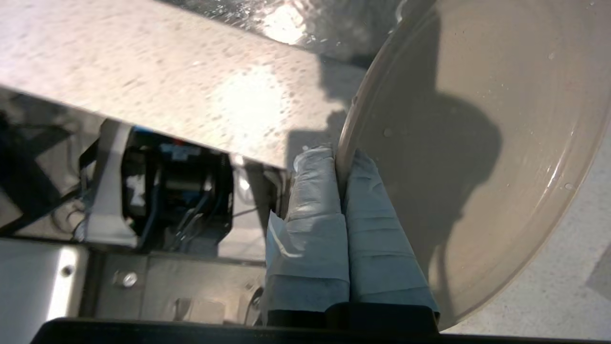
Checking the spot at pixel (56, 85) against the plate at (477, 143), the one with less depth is the plate at (477, 143).
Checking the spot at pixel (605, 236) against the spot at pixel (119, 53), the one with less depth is the spot at pixel (119, 53).
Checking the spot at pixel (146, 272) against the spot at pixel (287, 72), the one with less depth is the spot at pixel (287, 72).
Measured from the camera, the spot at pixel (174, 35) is 24.4 cm away.
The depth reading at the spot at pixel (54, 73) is 24.6 cm.
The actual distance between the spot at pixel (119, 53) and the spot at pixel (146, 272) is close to 22.0 cm.
